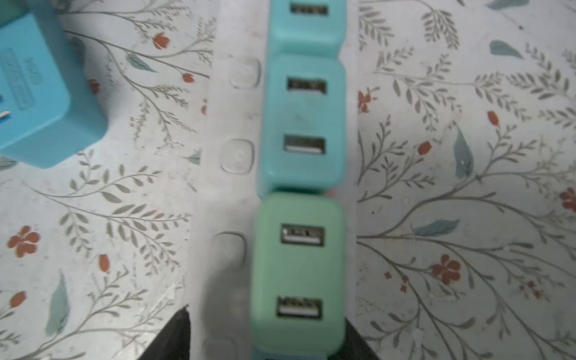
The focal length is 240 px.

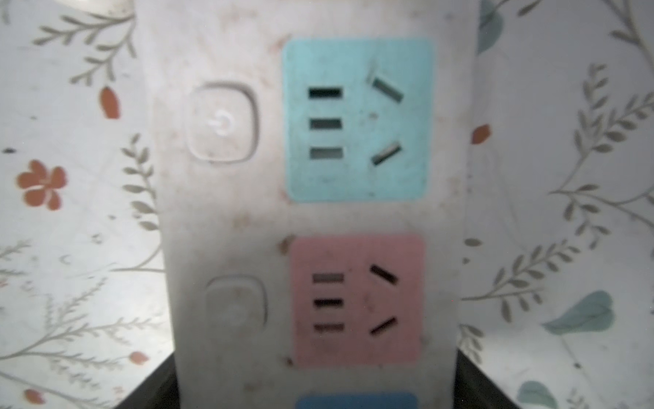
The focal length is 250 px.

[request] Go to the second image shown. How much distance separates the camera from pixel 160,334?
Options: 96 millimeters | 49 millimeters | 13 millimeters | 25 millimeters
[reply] 96 millimeters
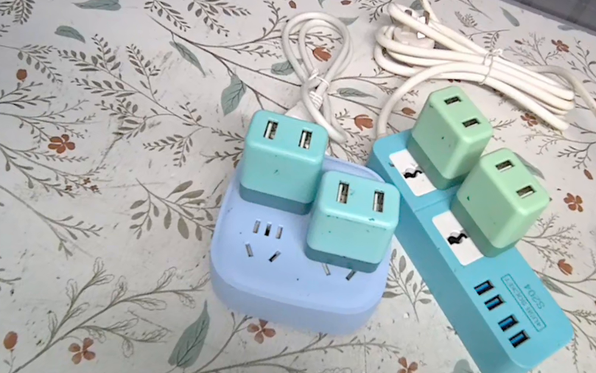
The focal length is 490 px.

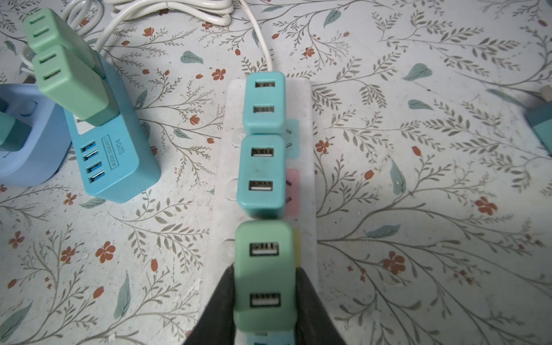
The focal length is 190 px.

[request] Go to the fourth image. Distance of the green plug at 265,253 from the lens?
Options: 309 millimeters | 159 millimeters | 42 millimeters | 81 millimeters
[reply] 81 millimeters
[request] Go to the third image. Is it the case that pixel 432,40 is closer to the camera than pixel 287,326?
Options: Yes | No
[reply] No
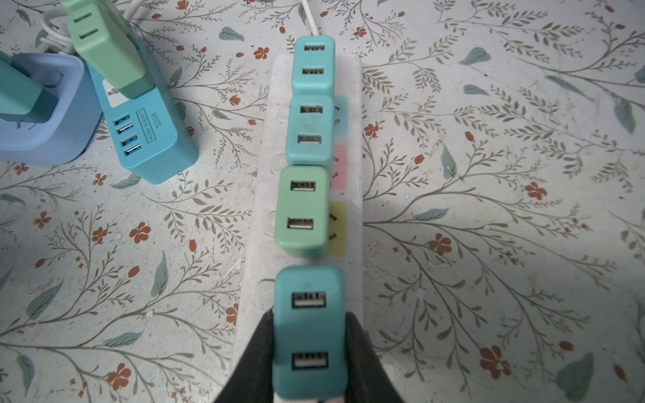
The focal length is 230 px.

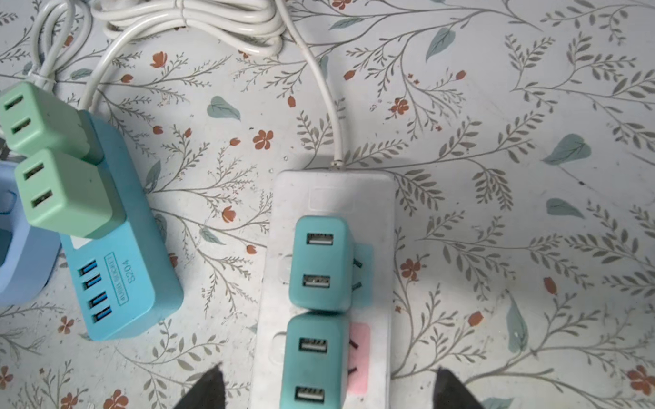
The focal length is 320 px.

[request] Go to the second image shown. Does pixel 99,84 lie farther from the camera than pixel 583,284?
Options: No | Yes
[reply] No
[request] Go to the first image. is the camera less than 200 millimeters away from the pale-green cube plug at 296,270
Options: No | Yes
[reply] Yes
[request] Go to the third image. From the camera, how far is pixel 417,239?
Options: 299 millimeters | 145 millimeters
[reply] 299 millimeters
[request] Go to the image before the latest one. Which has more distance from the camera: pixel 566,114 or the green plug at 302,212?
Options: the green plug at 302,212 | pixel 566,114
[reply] pixel 566,114
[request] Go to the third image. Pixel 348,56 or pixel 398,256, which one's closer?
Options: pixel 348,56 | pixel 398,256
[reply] pixel 398,256
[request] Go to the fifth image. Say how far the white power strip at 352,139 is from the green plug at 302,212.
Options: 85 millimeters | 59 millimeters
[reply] 85 millimeters
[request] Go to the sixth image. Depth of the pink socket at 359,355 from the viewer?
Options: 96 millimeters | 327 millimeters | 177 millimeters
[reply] 177 millimeters
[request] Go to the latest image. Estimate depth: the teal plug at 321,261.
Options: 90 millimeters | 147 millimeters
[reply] 147 millimeters
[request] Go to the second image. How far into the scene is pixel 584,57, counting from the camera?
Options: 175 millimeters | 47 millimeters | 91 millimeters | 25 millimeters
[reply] 91 millimeters
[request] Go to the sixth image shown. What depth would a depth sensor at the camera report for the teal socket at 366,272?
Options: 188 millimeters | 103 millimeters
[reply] 188 millimeters
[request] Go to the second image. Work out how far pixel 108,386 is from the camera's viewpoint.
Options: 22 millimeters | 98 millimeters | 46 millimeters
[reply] 98 millimeters
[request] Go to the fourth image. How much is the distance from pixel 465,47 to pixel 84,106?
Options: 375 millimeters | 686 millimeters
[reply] 375 millimeters
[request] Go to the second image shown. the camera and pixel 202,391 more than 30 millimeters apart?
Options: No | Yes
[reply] Yes
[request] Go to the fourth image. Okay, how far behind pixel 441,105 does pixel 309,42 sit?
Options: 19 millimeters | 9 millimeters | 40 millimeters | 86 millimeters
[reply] 40 millimeters
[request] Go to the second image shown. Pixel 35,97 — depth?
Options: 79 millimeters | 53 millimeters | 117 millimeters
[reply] 79 millimeters
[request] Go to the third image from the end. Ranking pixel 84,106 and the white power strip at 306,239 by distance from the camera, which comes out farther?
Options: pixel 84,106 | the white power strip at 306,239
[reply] pixel 84,106
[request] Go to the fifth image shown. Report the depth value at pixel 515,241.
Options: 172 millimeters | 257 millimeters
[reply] 172 millimeters
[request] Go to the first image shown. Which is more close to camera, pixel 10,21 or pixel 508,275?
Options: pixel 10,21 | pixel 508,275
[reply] pixel 10,21
